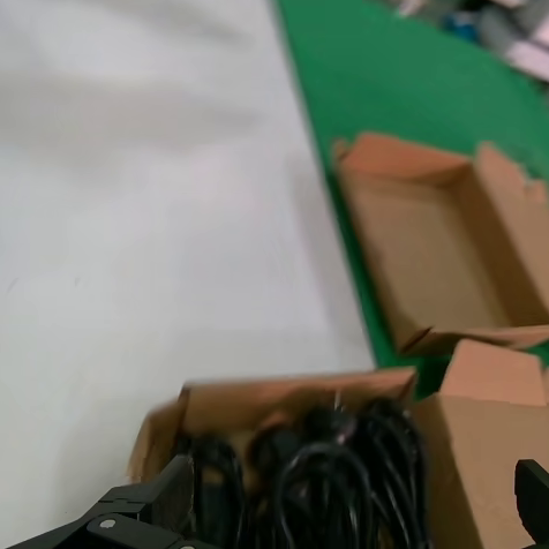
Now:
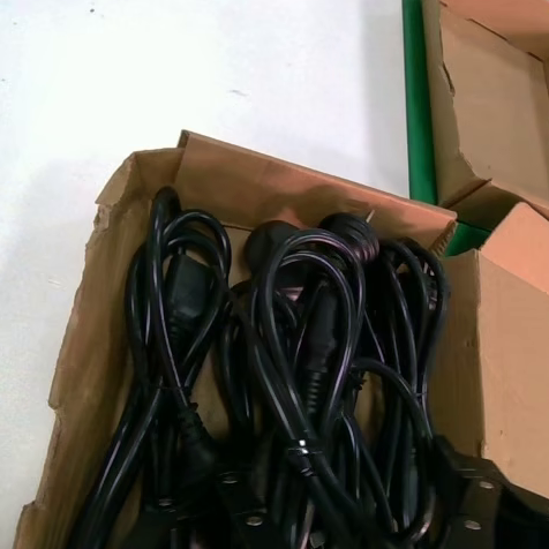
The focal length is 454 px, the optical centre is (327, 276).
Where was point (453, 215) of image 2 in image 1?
[412, 369]
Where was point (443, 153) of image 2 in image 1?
[388, 308]
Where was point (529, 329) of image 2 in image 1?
[499, 443]
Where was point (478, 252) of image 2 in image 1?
[438, 394]
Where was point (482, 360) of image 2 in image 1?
[467, 492]
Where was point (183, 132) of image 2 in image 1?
[185, 387]
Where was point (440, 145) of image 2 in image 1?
[383, 301]
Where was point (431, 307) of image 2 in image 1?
[414, 459]
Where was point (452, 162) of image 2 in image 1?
[397, 316]
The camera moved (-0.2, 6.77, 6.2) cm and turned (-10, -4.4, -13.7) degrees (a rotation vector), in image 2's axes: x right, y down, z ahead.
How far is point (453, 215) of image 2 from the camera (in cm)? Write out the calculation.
In image 1: (412, 369)
Lens distortion: small
Corrected for the turn = (412, 369) rotated by (10, 4.4, 13.7) degrees = (431, 311)
Disparity in y = 311 − 215 = 96 px
Pixels from centre = 311 − 276 = 35 px
Depth = (focal length × move down − pixels from centre × move ahead) / disparity = (454 × 6.77 − 35 × 6.2) / 96 = (3073.58 − 217) / 96 = 2856.58 / 96 = 29.8 cm
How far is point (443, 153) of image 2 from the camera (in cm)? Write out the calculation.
In image 1: (388, 308)
Lens distortion: small
Corrected for the turn = (388, 308) rotated by (10, 4.4, 13.7) degrees = (424, 247)
Disparity in y = 247 − 153 = 94 px
Pixels from centre = 247 − 276 = -29 px
Depth = (focal length × move down − pixels from centre × move ahead) / disparity = (454 × 6.77 − (-29) × 6.2) / 94 = (3073.58 − (-179.8)) / 94 = 3253.38 / 94 = 34.6 cm
